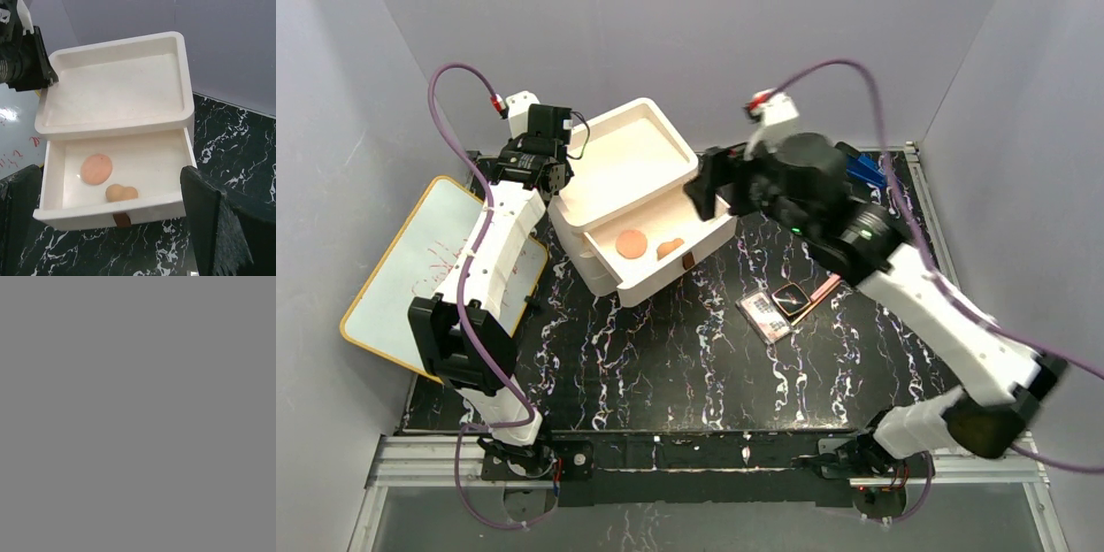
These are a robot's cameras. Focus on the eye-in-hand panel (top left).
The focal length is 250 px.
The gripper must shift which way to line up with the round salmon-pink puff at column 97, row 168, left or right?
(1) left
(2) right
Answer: (1)
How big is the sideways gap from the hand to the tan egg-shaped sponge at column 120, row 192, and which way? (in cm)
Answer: 0.7 cm to the right
